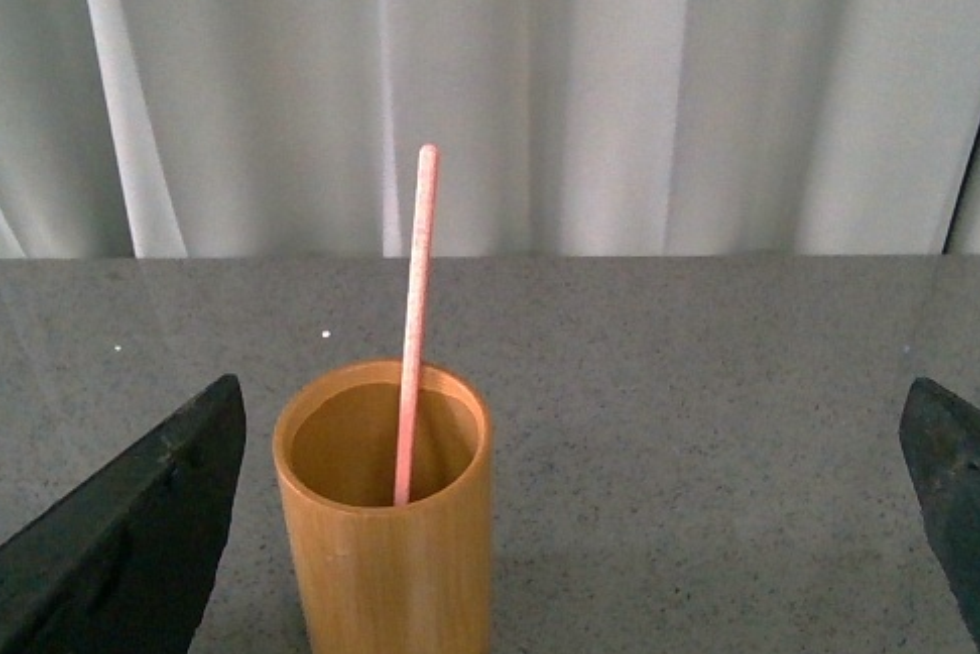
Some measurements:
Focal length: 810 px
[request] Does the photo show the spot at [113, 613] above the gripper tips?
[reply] No.
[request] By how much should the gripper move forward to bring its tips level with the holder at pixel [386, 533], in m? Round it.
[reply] The holder at pixel [386, 533]: 0.11m.
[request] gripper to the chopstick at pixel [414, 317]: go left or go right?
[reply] Pretty sure it's left.
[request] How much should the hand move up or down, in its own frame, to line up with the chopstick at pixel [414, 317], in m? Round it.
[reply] Move the gripper 0.13m down.
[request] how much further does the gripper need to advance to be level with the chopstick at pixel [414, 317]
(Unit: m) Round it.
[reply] 0.19m from the fingertips.
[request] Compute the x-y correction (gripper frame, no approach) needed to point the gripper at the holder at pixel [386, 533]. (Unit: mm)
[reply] You'd move 44mm to the left and 162mm down.
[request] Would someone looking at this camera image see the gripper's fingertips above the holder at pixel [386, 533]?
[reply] Yes.
